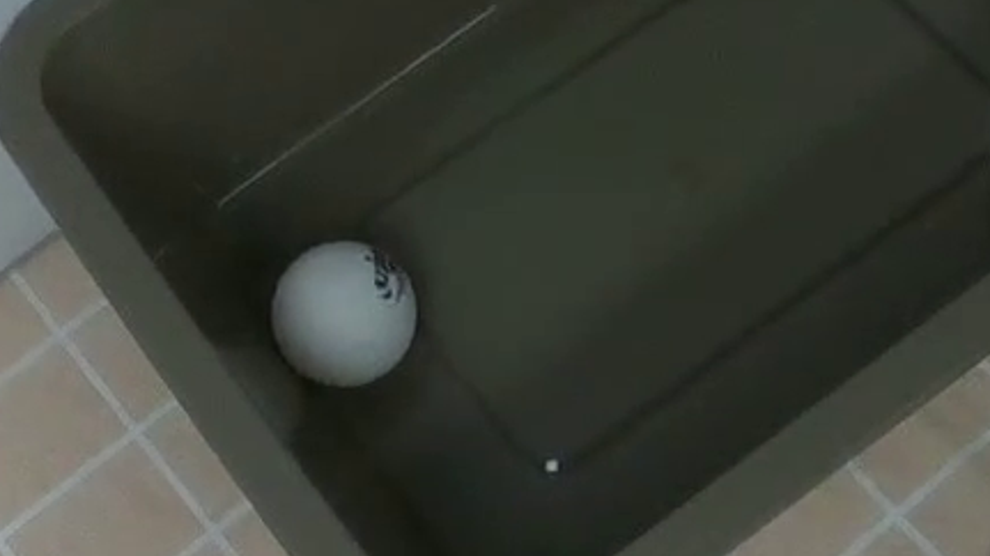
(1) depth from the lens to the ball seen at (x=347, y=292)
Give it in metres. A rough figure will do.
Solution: 0.56 metres.
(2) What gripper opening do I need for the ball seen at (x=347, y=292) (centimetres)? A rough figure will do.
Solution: 4 centimetres.
